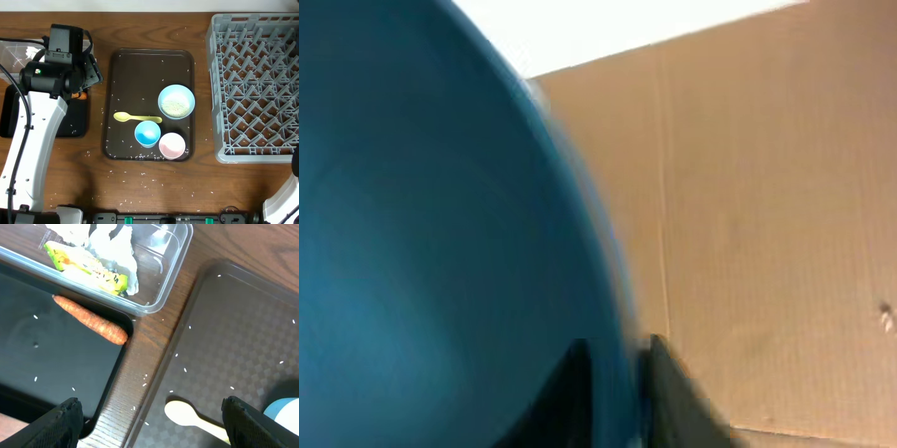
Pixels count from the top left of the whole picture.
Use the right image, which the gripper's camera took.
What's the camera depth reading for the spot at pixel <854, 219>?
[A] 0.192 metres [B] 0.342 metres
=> [B] 0.342 metres
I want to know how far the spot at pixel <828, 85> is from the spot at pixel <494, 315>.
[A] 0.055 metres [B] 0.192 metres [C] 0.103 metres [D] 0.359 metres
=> [D] 0.359 metres
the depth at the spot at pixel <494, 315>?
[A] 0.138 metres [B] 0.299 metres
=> [A] 0.138 metres
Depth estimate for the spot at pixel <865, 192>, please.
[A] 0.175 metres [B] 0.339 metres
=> [B] 0.339 metres
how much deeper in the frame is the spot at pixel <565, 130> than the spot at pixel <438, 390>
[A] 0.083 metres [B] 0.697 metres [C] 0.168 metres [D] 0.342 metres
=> [D] 0.342 metres
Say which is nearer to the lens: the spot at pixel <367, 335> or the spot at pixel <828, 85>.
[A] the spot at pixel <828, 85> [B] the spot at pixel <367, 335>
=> [B] the spot at pixel <367, 335>
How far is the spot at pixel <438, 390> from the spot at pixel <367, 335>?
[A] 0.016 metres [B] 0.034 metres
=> [B] 0.034 metres
